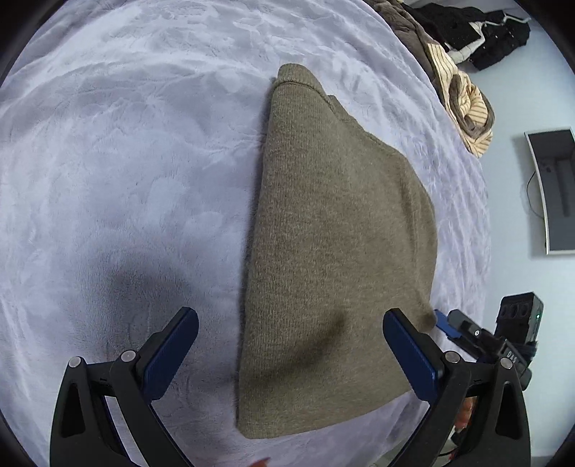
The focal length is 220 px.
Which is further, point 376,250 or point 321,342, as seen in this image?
point 376,250

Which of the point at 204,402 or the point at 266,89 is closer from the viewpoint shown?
the point at 204,402

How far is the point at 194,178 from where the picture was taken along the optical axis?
5.25 inches

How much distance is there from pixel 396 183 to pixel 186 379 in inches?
9.87

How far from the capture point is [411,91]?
0.930 ft

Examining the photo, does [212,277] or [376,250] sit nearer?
[212,277]

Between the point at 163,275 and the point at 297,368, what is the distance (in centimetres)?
10.4

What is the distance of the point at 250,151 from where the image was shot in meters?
0.15

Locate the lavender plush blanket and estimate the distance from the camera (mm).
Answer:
(136, 172), 112 mm

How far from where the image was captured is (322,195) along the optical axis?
143mm

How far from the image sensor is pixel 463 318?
17.8 cm

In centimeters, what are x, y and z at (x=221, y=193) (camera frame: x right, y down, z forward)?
(-4.5, -3.5, 14.3)

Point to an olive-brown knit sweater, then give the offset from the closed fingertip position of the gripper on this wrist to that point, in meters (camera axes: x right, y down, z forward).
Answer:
[334, 259], offset (0.031, -0.025, 0.018)

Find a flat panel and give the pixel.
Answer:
[553,190]

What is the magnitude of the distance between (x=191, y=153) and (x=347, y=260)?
0.434ft

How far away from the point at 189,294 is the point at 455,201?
0.49 m

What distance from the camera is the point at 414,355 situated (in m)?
0.07

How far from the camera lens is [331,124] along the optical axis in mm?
153

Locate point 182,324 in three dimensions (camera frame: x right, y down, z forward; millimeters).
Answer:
(-50, 37, 91)

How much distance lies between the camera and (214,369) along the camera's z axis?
13.1 centimetres
